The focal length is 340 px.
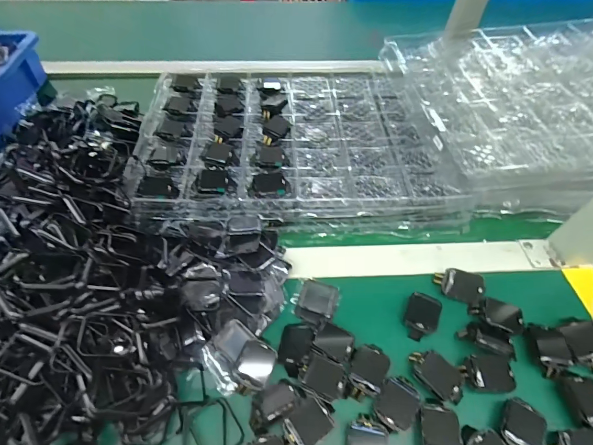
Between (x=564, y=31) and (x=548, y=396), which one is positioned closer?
(x=548, y=396)

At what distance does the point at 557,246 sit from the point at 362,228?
9.12 inches

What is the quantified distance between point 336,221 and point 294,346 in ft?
0.592

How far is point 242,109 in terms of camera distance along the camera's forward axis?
51.2 cm

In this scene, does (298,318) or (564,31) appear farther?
(564,31)

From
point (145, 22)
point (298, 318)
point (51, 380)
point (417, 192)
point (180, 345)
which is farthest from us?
point (145, 22)

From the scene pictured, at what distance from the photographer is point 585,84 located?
18.94 inches

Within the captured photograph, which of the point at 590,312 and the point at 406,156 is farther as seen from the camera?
the point at 406,156

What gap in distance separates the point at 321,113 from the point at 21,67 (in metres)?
0.490

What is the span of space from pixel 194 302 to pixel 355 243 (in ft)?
0.697

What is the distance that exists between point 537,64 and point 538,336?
0.406 m

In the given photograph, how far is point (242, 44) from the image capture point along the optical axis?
48.55 inches

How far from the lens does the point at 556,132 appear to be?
16.66 inches

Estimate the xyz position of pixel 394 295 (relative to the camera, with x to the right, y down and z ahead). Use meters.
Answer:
(0.112, 0.084, 0.400)

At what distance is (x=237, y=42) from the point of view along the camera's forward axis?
4.031 feet

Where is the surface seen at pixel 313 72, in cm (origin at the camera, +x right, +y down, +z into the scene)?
(2.8, -25.8, 58.9)

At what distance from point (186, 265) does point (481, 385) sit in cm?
30.5

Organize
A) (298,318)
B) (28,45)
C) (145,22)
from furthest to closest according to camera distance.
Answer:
1. (145,22)
2. (28,45)
3. (298,318)

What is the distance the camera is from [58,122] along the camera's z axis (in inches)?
17.19

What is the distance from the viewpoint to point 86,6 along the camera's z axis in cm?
94.6

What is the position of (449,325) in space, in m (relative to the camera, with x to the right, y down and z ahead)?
(0.163, 0.110, 0.371)

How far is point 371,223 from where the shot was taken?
44.7 cm

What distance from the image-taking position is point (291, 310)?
1.209ft
